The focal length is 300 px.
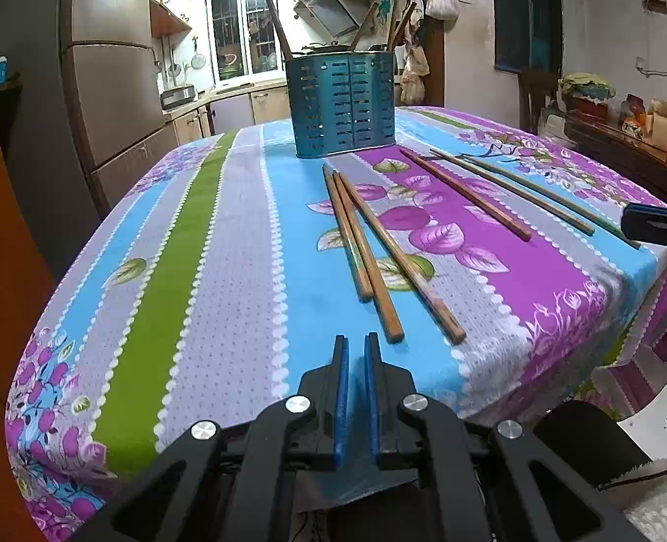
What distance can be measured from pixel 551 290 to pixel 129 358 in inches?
10.03

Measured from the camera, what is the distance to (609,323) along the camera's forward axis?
5.84 inches

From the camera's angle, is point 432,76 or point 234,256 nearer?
point 234,256

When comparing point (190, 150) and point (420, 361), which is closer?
point (420, 361)

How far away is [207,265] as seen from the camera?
211 millimetres

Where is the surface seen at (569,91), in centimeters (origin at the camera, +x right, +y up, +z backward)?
(156.7, 123.6, -130.5)

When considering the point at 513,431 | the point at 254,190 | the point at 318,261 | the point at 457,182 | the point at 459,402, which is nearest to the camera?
the point at 513,431

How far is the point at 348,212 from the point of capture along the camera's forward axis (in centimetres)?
23.8

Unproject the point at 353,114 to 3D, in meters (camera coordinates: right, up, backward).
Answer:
(0.023, 0.209, -0.367)

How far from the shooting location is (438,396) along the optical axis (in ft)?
0.39

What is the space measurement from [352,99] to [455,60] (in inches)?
52.74

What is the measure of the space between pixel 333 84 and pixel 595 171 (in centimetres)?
41.5

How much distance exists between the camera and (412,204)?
249 millimetres

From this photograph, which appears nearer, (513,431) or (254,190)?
(513,431)

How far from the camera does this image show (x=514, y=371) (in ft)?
0.41

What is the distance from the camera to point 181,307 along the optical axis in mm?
177

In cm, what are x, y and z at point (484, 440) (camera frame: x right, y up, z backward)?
(3.9, -4.5, -6.4)

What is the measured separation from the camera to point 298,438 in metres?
0.07

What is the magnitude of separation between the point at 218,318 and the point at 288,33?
12.010 ft

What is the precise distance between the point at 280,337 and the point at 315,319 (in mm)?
21

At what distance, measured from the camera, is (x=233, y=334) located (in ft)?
0.51

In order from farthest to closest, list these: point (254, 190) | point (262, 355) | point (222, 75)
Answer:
point (222, 75)
point (254, 190)
point (262, 355)

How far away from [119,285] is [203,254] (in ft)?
0.27
